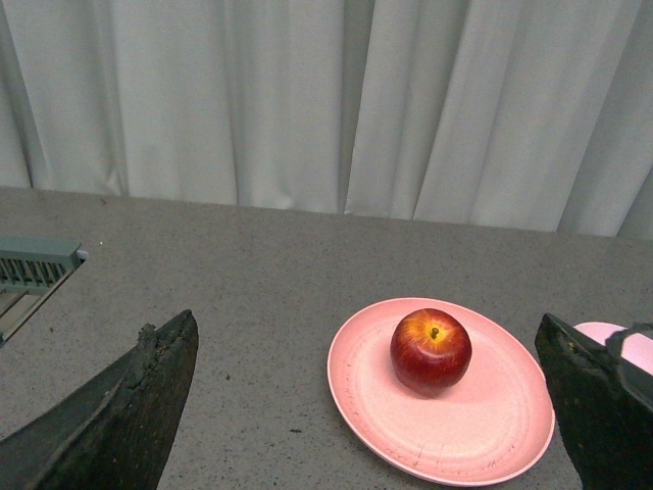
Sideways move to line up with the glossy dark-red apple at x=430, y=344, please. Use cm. right: 8.9 cm
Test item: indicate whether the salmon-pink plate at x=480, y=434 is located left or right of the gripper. right
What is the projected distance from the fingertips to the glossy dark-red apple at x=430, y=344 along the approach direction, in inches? 8.3 in
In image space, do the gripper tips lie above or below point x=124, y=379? above
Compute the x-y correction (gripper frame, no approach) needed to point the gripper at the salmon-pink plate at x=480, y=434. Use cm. right: 13.6 cm, down: 27.4 cm
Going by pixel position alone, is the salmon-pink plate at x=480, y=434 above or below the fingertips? below
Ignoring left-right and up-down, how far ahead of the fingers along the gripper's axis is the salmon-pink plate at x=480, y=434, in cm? 16.5 cm
